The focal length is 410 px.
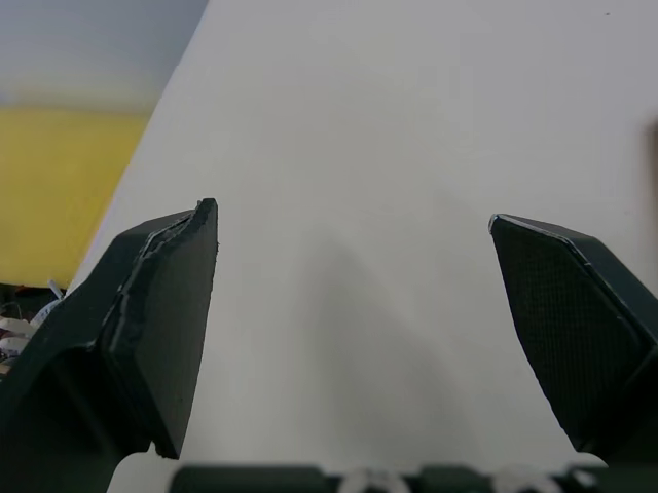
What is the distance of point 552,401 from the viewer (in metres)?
0.075

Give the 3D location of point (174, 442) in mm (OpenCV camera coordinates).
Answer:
(-26, 32, 66)

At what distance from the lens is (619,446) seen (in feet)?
0.200

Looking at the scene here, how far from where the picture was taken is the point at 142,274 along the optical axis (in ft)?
0.199

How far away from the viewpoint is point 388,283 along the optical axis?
0.477ft

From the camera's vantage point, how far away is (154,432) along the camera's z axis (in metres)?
0.063

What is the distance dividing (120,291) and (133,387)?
0.046ft

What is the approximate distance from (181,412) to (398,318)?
0.264 feet

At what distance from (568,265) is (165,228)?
2.84 inches

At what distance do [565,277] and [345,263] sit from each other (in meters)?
0.093

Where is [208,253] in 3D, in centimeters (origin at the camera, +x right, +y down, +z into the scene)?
(-2.6, 0.2, 8.8)

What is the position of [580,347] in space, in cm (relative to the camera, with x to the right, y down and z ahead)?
(4.2, 1.7, 6.7)

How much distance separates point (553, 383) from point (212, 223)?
3.03 inches

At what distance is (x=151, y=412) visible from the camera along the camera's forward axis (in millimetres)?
60

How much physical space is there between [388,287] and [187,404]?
0.086 m

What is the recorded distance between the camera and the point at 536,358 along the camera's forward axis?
0.081 metres

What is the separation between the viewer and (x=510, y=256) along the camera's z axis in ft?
0.301

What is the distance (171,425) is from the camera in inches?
2.56
